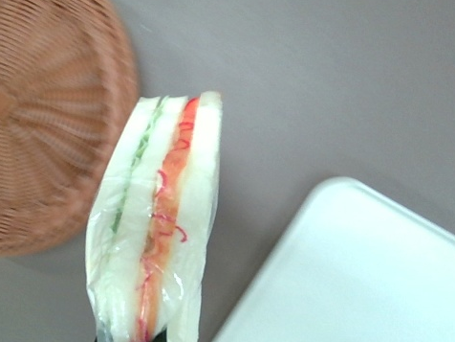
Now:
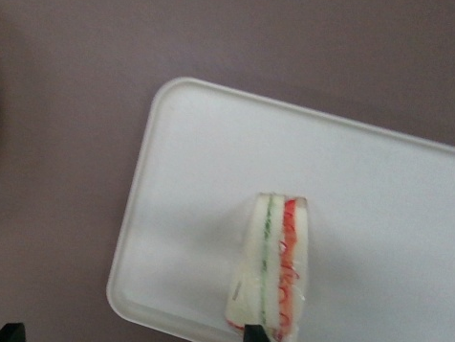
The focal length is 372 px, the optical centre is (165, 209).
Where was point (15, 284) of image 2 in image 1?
hidden
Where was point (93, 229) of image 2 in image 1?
[209, 291]
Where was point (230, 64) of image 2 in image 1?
[397, 175]
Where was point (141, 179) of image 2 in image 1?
[274, 258]
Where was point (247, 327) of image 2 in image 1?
on the gripper
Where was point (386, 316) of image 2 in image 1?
out of view
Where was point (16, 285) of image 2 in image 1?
hidden
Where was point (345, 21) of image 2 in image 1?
out of view
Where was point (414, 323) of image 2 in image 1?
out of view
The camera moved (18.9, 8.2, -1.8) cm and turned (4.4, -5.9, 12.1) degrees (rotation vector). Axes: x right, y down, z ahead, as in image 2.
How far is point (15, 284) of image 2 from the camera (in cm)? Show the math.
Same point in image 1: hidden, so can't triangulate
Estimated depth ≈ 43.7 cm
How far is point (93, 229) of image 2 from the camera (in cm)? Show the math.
Same point in image 1: (209, 291)
Lens distortion: small
With the camera's turn undone = (209, 291) rotated by (-4.4, 5.9, -12.1) degrees = (270, 308)
Disparity in x = 270 - 93 = 177 px
Pixels from centre = 270 - 165 = 105 px
Depth = (focal length × move right - pixels from centre × move ahead) / disparity = (372 × 18.9 - 105 × (-1.8)) / 177 = (7030.8 - (-189)) / 177 = 7219.8 / 177 = 40.8 cm
